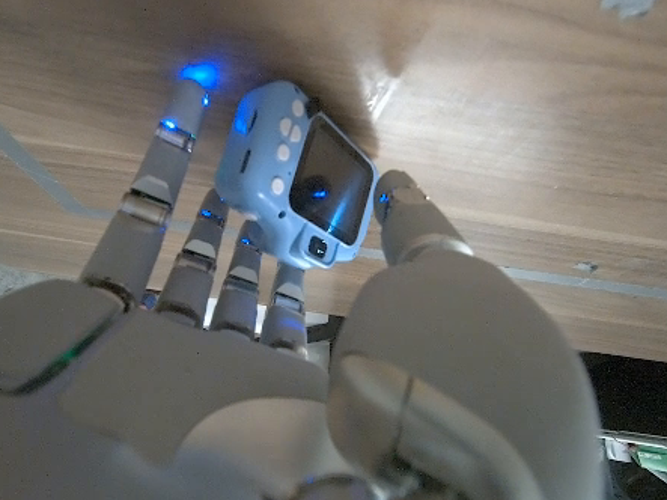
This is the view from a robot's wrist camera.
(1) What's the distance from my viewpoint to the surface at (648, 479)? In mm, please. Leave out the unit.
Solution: 1864
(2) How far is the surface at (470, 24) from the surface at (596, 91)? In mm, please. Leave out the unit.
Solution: 61
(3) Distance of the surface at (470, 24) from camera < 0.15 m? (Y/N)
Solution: Y
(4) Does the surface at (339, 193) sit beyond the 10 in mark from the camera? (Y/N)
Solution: N
